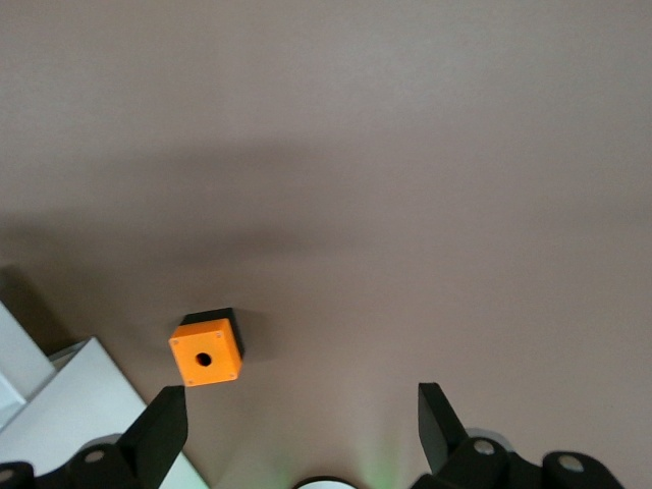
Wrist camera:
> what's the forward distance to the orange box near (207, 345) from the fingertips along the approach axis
33.4 centimetres
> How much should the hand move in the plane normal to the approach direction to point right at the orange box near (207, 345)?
Left by 14.2 centimetres; down by 10.8 centimetres
